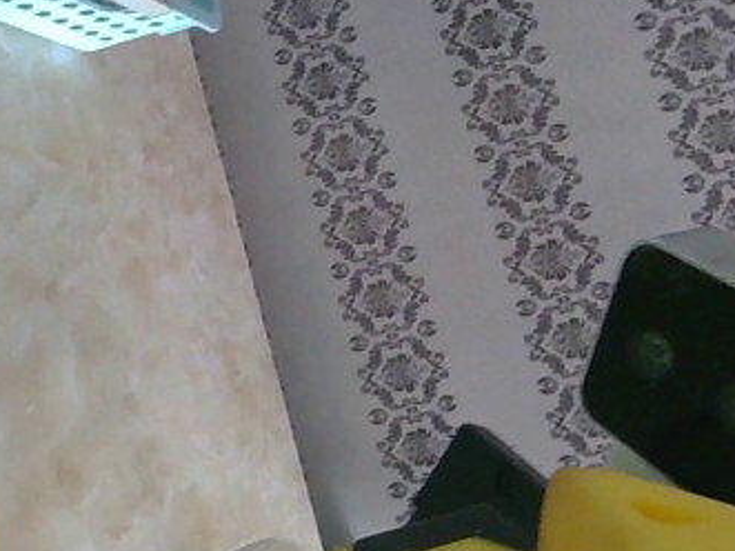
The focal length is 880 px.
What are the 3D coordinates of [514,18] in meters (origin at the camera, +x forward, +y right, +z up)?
(0.656, 0.109, 0.192)

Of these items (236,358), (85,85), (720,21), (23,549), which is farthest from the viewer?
(720,21)

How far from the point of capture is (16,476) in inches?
13.76

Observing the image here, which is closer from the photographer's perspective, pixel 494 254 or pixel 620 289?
pixel 620 289

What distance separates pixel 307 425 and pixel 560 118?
12.31 inches

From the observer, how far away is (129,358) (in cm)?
45.2

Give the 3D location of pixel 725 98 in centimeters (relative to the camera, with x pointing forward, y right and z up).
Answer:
(63.0, 24.7, 12.4)

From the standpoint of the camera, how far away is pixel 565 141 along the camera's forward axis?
0.658 m

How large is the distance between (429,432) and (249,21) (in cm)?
36.0

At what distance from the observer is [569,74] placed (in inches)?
25.65

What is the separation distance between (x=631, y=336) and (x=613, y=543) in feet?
0.313

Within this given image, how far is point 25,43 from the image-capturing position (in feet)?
1.371

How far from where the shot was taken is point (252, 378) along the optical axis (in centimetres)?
59.8

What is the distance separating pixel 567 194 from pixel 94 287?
37.1 cm

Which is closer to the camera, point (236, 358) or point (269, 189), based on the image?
point (236, 358)

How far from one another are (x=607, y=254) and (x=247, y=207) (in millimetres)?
281

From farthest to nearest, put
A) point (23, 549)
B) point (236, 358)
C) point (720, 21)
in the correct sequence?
1. point (720, 21)
2. point (236, 358)
3. point (23, 549)

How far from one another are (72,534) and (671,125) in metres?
0.485

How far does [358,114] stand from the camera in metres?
0.690

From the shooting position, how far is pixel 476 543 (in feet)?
0.548

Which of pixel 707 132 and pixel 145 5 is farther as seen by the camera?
pixel 707 132

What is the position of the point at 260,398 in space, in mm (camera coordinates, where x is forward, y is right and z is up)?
(605, -74, -84)

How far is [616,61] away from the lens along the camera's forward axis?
2.110ft
